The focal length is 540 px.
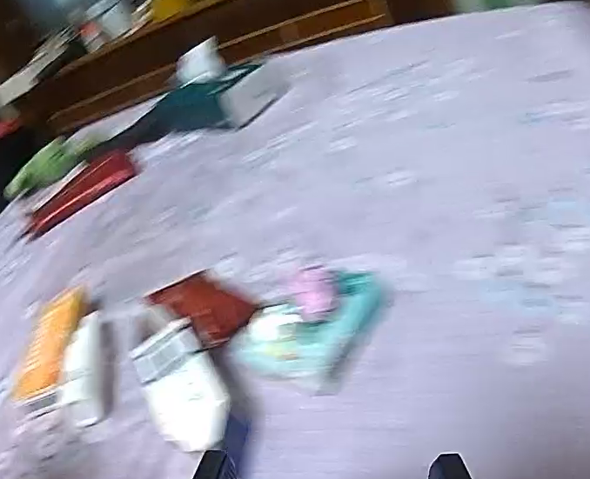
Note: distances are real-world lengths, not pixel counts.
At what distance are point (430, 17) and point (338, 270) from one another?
94.6 cm

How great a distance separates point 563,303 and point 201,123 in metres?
0.496

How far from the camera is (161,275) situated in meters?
0.427

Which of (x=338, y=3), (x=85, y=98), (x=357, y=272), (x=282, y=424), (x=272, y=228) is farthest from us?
(x=85, y=98)

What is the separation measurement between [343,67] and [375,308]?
1.464 feet

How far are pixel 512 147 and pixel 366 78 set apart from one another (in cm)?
26.1

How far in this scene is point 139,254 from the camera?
471 millimetres

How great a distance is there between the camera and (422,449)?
221 millimetres

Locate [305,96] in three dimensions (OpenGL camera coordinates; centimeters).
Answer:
(1.1, 17.2, -62.3)

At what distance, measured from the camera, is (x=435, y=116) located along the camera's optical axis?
469 millimetres

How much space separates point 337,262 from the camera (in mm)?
352

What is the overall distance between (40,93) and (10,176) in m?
0.254

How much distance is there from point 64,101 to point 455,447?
4.784 ft

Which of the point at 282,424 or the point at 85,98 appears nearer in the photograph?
the point at 282,424

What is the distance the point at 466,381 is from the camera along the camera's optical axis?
240 millimetres

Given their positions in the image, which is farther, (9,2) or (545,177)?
(9,2)

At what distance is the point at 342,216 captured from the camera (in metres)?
0.394

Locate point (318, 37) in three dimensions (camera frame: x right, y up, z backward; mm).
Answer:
(47, 452, -1134)

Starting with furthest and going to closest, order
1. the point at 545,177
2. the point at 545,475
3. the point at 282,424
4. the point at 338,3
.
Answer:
the point at 338,3 > the point at 545,177 > the point at 282,424 > the point at 545,475

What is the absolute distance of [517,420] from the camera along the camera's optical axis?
0.212 meters

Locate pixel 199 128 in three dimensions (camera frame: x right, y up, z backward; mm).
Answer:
(-118, 141, -652)

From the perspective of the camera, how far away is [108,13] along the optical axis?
1.236 m

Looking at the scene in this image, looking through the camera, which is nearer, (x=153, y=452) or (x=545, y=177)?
(x=153, y=452)
